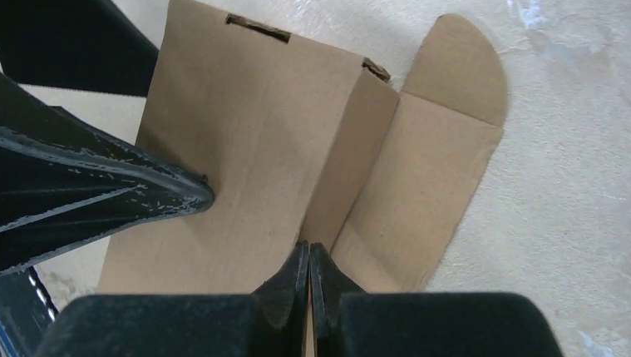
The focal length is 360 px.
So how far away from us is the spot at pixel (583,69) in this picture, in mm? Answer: about 145mm
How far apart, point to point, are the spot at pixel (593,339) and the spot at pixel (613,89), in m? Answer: about 0.104m
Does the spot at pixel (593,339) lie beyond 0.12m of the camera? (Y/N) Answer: Y
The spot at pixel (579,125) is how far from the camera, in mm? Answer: about 147mm
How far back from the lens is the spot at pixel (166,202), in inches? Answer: about 5.3in
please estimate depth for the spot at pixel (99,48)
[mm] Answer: about 154mm
